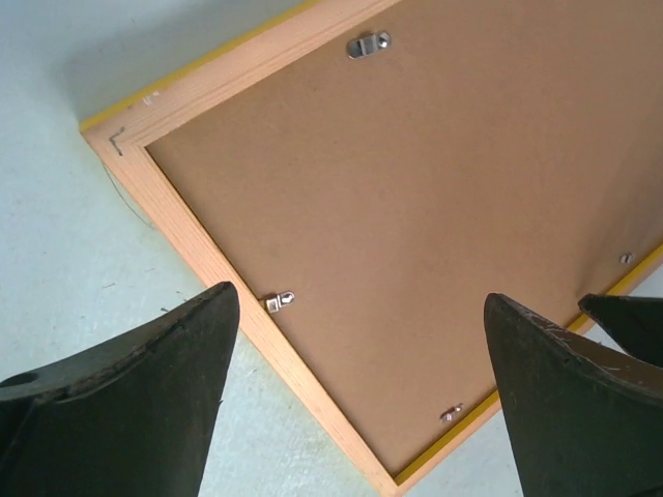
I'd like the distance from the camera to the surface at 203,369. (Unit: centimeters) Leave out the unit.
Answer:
13
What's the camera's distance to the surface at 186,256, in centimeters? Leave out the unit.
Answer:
21
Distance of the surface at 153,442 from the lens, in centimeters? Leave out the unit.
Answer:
10
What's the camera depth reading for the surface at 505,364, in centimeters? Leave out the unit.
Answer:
12
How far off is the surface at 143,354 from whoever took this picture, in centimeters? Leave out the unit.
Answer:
9
